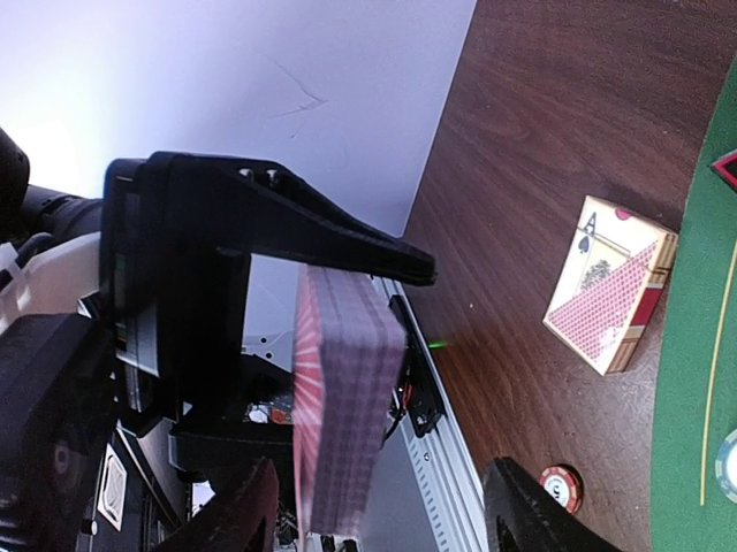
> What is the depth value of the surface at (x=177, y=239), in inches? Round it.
4 inches
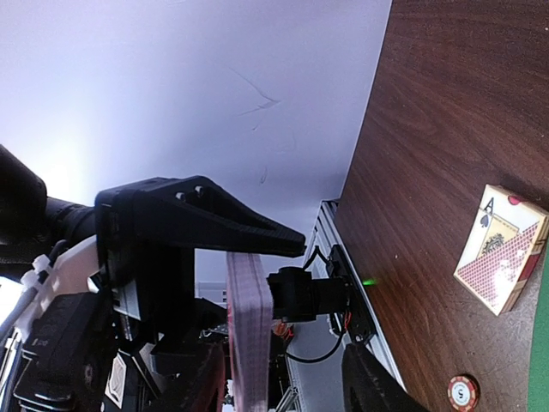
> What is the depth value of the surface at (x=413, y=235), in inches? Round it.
13 inches
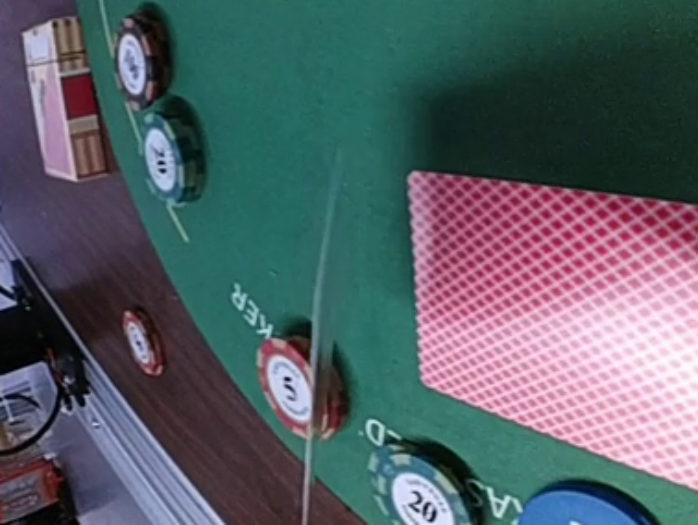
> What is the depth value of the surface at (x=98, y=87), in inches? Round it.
12 inches
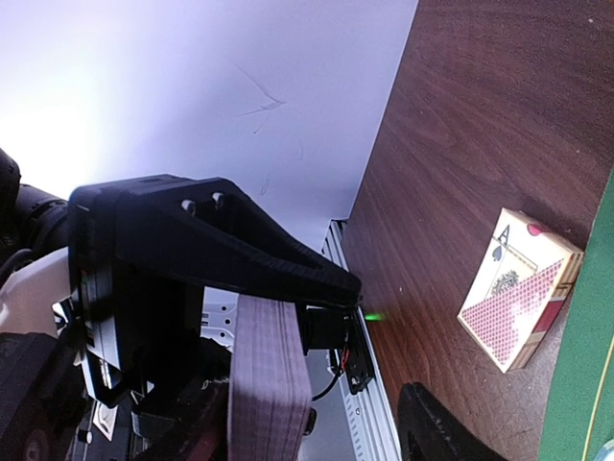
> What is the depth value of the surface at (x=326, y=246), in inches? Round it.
26 inches
